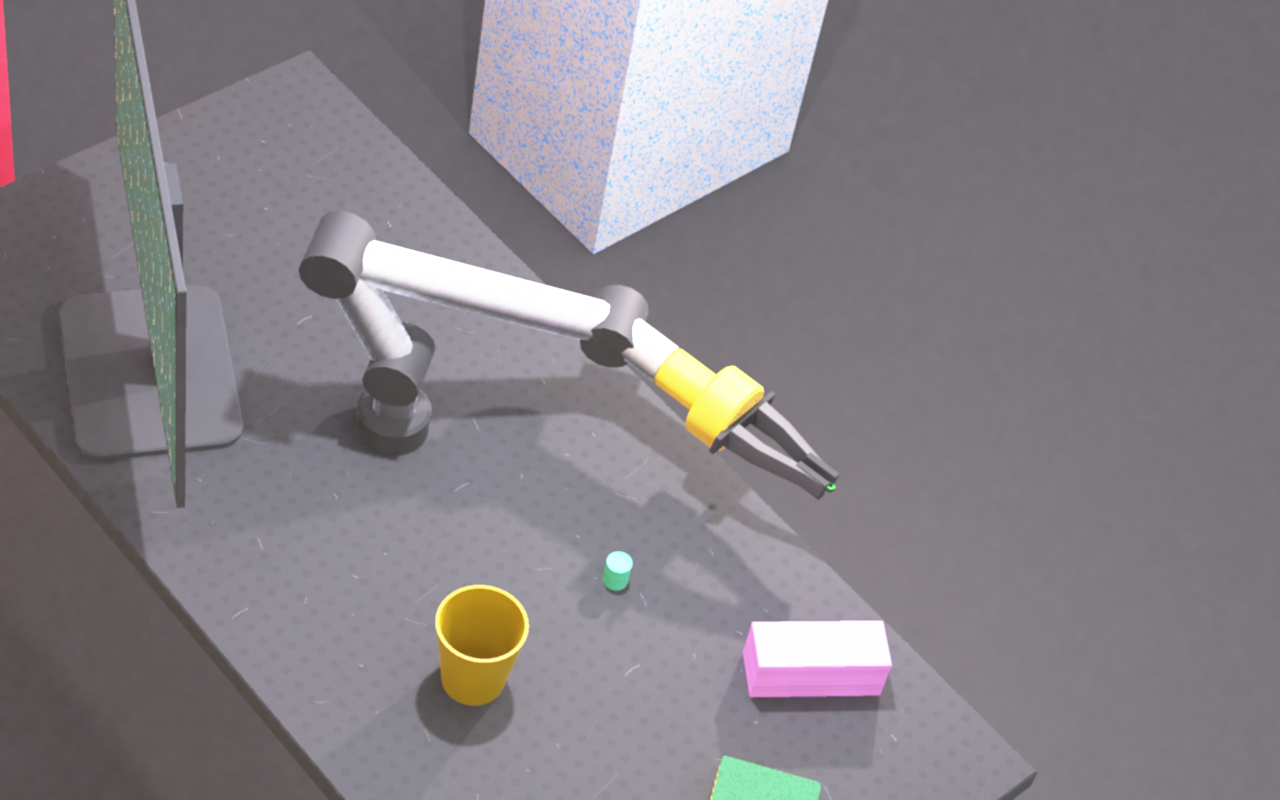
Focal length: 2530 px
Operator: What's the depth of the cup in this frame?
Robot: Approximately 2.47 meters.
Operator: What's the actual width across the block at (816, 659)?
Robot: roughly 0.07 meters
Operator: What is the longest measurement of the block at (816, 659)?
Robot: Roughly 0.14 meters.
